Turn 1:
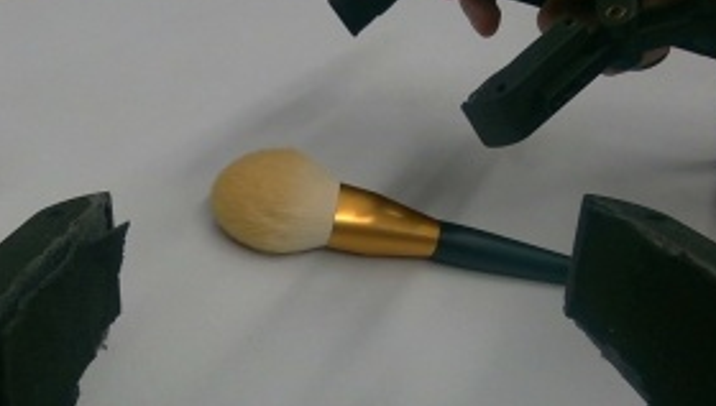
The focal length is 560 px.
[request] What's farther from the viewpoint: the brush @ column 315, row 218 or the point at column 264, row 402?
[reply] It would be the brush @ column 315, row 218.
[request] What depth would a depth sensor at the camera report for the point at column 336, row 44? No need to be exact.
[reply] Approximately 17 inches.
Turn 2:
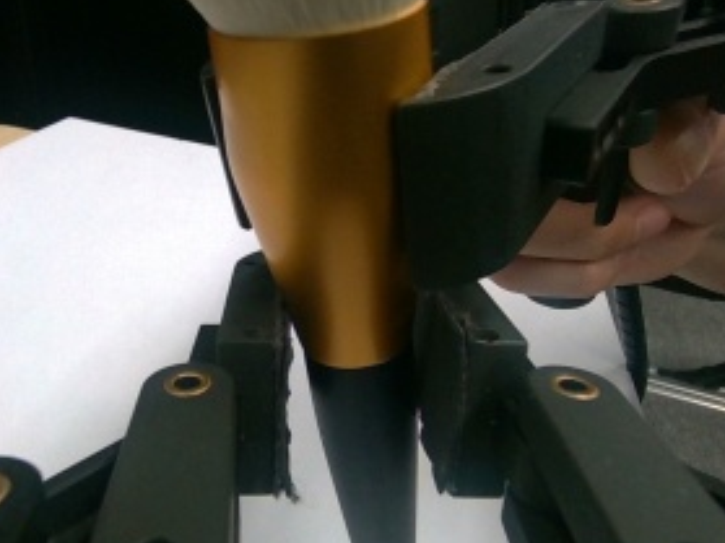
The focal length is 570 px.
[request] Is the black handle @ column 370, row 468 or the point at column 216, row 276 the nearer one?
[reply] The black handle @ column 370, row 468 is the nearer one.
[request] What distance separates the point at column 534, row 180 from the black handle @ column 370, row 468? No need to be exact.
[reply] Straight line: 2 inches.
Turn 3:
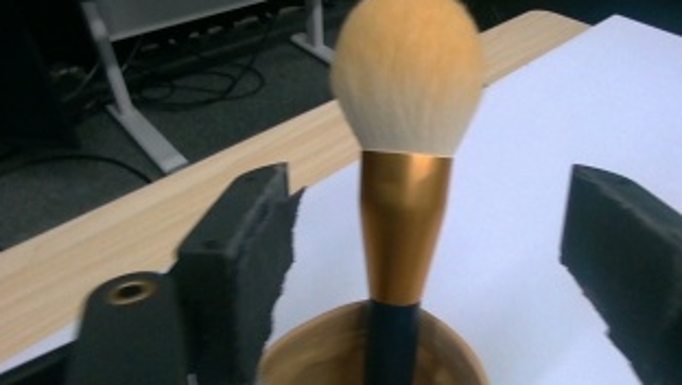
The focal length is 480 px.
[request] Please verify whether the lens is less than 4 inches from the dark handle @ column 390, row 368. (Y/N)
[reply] N.
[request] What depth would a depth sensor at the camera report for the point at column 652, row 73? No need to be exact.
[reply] Roughly 17 inches from the viewpoint.
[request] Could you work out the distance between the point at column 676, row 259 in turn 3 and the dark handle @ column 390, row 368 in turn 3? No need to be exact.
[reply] Close to 4 inches.
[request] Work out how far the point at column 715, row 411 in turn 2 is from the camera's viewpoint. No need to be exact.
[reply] Depth: 52 inches.
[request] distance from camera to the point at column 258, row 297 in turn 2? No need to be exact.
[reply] Estimated at 3 inches.
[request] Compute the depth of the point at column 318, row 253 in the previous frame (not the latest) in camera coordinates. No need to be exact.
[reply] Depth: 3 inches.
